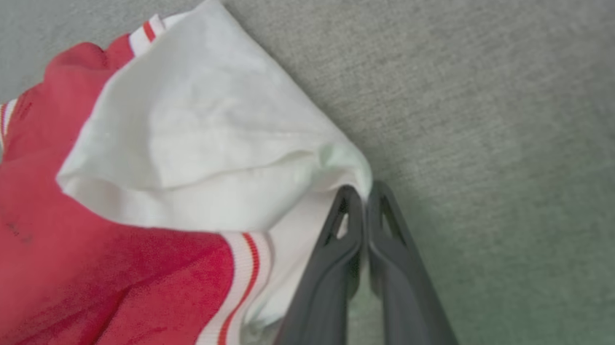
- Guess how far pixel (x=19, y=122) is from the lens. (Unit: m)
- It's 0.167 m away.
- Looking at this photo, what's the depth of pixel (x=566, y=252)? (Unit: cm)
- I'd say 8.5 cm.
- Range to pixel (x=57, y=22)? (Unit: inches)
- About 8.2 in.
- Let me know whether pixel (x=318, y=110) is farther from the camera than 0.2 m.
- no
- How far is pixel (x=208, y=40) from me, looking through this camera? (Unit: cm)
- Looks like 12.7 cm.
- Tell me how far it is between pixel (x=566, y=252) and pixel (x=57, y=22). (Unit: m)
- They're about 0.262 m apart.
